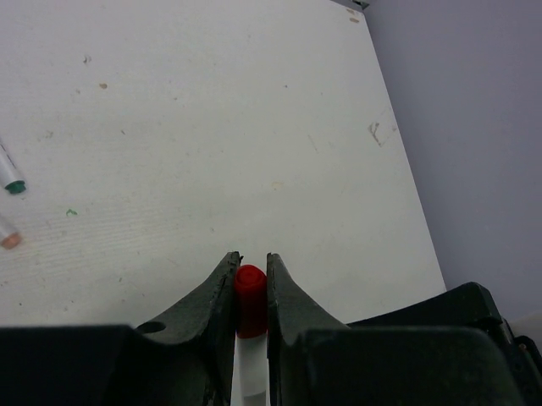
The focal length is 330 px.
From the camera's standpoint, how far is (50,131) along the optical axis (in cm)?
27.5

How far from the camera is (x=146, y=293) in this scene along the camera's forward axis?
294mm

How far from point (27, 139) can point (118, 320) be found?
16.5 cm

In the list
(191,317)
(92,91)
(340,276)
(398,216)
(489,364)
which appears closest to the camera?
(489,364)

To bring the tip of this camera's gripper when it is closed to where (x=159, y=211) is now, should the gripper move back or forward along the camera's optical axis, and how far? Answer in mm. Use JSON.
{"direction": "forward", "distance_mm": 170}

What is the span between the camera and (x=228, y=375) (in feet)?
0.306

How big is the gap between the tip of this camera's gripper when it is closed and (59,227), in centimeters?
20.3

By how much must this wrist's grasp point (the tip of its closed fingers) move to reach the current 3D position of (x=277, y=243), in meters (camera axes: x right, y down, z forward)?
(0.009, 0.021, 0.251)

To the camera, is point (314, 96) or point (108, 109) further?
point (314, 96)

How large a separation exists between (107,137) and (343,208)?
32.5cm

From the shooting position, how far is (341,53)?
58.7cm

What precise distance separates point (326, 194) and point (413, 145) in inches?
12.68

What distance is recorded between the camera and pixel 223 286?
10.3 centimetres

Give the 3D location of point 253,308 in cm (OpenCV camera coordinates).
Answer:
(-0.8, 3.8, 12.1)

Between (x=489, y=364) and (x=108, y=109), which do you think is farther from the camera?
(x=108, y=109)

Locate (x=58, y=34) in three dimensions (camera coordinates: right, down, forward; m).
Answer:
(-0.197, -0.156, 0.296)

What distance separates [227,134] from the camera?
1.274 feet

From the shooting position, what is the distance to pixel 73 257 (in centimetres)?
26.5

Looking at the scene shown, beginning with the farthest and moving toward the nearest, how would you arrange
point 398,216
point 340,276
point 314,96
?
point 398,216, point 314,96, point 340,276

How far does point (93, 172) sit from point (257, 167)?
18.1 centimetres

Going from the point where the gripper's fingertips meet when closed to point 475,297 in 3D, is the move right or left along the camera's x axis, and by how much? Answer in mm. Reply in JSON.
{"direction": "right", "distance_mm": 108}

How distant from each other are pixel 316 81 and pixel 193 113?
0.784 ft

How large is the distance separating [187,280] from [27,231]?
13.6 centimetres

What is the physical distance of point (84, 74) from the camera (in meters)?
0.302

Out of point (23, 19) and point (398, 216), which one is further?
point (398, 216)

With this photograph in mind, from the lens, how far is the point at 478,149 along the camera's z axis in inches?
23.76

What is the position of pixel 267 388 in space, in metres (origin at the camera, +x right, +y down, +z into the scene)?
(-0.010, 0.193, 0.345)
